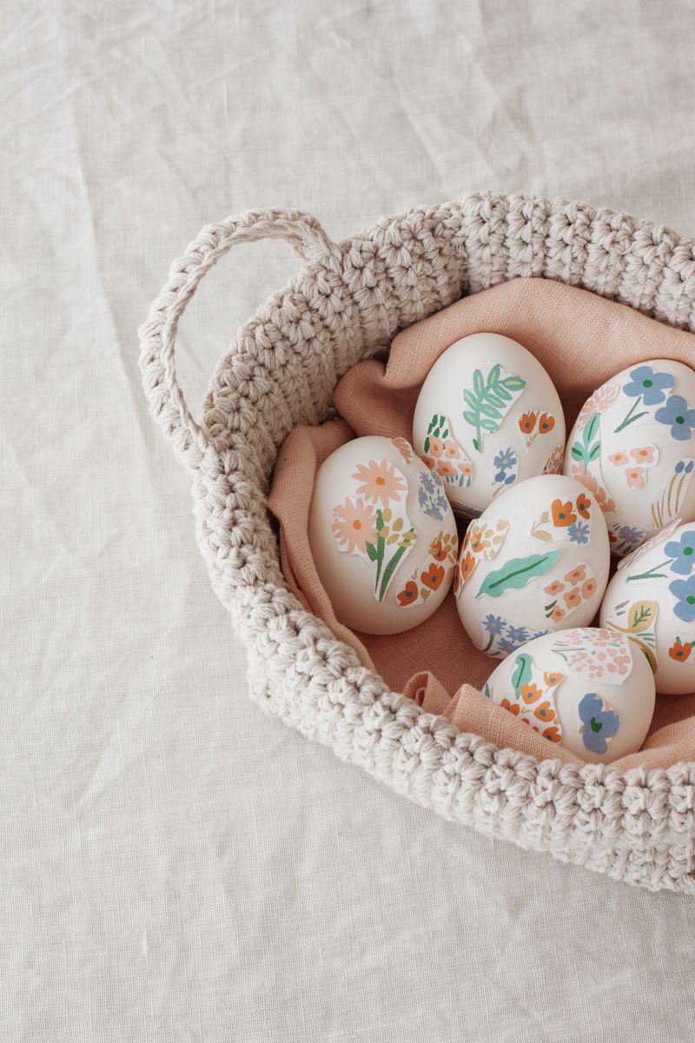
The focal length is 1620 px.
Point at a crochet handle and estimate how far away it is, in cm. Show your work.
Position in the image: (181, 297)
Opposite edges: (153, 414), (266, 209)
Apparent size = sqrt((266 - 153)^2 + (414 - 209)^2) = 234 px
Real size: about 6.4 cm
Depth = focal length * real size / apparent size = 1620 * 6.4 / 234 = 44.3 cm
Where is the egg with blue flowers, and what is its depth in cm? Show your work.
Position in the image: (487, 421)
Opposite edges: (475, 516), (494, 333)
Apparent size = sqrt((494 - 475)^2 + (516 - 333)^2) = 184 px
Real size: about 5.4 cm
Depth = focal length * real size / apparent size = 1620 * 5.4 / 184 = 47.5 cm
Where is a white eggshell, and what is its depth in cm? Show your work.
Position in the image: (400, 547)
Opposite edges: (367, 438), (396, 632)
Apparent size = sqrt((396 - 367)^2 + (632 - 438)^2) = 196 px
Real size: about 5.6 cm
Depth = focal length * real size / apparent size = 1620 * 5.6 / 196 = 46.3 cm
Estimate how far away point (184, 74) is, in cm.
59.2
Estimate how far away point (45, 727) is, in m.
0.483
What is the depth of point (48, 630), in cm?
49.8
